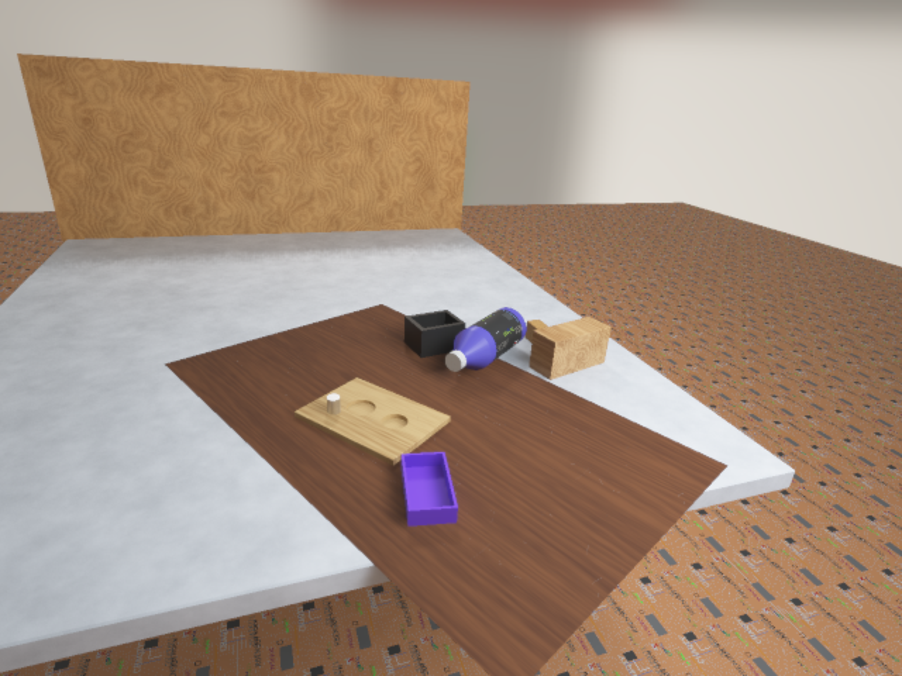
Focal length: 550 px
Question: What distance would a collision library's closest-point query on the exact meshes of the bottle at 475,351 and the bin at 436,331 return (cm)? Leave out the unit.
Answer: 1

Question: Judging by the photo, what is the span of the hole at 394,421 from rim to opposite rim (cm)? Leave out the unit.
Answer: 4

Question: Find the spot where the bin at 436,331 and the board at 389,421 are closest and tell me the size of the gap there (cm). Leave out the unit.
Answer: 13

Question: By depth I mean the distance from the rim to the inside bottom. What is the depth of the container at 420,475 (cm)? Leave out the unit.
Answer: 2

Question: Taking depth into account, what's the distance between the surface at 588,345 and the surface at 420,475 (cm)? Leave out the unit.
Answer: 39

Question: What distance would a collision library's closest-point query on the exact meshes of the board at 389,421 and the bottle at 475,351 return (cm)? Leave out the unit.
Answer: 9

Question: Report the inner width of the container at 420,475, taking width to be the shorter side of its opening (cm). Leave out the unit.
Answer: 5

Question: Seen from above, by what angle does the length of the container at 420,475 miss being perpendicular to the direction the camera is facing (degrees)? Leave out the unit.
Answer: 81

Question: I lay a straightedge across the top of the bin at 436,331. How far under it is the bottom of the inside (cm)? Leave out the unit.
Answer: 4

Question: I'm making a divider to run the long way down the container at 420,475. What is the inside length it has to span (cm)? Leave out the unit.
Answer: 9

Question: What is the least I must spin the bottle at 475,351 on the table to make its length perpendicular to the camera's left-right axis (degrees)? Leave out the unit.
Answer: 31

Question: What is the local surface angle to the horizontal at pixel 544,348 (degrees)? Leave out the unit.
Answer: 90

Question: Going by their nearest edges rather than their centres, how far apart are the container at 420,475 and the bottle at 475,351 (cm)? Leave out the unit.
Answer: 20

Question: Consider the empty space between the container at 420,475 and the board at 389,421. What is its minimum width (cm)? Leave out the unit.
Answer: 1

